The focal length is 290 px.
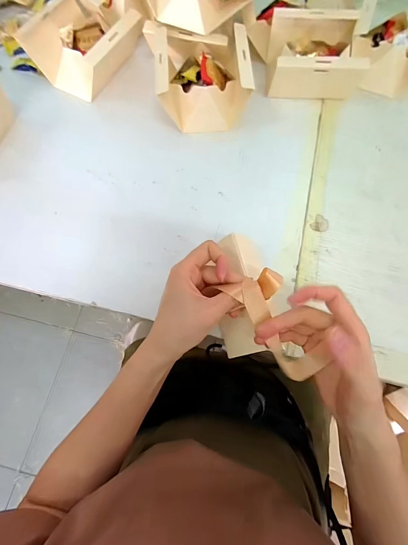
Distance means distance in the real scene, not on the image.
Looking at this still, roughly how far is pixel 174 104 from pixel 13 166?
25.2cm

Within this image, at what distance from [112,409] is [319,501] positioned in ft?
1.062

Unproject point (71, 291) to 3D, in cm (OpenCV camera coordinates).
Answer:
(-16.7, 2.4, 36.2)

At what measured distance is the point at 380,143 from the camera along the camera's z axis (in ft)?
1.434

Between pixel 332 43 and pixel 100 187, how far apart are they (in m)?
0.420

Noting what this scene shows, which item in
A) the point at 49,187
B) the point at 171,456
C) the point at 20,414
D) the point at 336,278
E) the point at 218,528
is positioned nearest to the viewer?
the point at 218,528

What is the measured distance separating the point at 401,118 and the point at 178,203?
37.6 cm

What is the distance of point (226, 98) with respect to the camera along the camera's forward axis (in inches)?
16.73

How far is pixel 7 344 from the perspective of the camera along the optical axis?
101.2 centimetres

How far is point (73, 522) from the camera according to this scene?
0.236 m

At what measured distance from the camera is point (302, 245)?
38.5 centimetres

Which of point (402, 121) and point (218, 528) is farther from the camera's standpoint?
point (402, 121)

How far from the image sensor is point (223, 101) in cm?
42.3

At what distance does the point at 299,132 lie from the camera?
0.447m

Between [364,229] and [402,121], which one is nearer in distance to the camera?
[364,229]

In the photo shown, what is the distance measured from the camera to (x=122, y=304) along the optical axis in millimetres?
356

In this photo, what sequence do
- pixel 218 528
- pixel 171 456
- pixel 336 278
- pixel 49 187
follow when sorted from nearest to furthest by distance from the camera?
1. pixel 218 528
2. pixel 171 456
3. pixel 336 278
4. pixel 49 187

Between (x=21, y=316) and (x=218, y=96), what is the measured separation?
3.293 ft

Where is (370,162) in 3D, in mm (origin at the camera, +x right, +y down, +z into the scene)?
(248, -164, 427)

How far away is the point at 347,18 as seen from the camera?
425 millimetres

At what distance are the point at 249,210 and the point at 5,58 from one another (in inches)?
19.26

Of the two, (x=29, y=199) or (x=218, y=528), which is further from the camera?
(x=29, y=199)

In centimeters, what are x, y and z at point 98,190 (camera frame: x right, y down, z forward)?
(-14.9, -11.6, 40.6)
